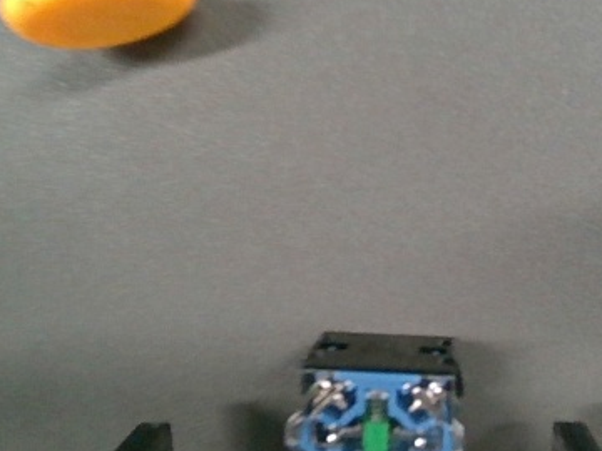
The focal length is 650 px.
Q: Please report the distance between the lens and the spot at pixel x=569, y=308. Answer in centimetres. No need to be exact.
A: 15 cm
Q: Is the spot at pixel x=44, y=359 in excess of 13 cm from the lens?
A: Yes
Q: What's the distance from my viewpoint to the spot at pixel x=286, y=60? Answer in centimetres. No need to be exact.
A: 16 cm
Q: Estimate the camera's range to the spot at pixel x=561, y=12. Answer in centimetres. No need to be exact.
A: 14 cm
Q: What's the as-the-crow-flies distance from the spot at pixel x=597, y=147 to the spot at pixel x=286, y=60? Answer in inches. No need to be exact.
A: 3 in
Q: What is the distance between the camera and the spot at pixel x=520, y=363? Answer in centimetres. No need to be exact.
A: 15 cm
